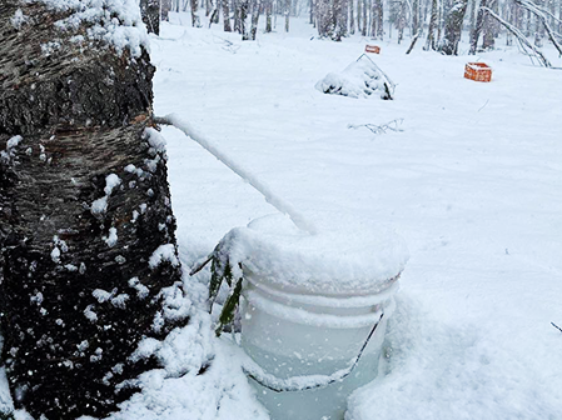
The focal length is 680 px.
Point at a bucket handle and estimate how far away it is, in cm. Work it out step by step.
Location: (306, 380)
Edges: (259, 384), (378, 326)
Span in pixels = sqrt((378 - 259)**2 + (384 - 326)**2) = 132 px
True span ~ 24.0 cm
Depth = focal length * true span / span in pixels = 680 * 24.0 / 132 = 123.6 cm
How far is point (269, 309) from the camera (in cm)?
122.8
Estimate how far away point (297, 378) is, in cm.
123.1
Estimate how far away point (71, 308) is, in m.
1.101
